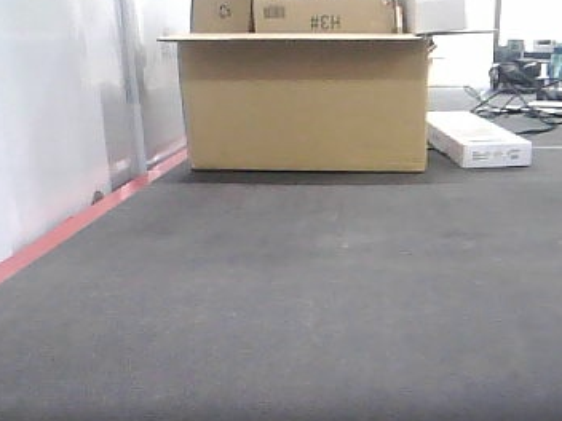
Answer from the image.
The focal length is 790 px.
The cardboard box at pixel (273, 102) measures 0.23 meters across.
End to end, the cardboard box at pixel (273, 102) spans about 0.44 meters.
Measured from the camera, the cardboard box at pixel (273, 102) is 1.45 meters away.
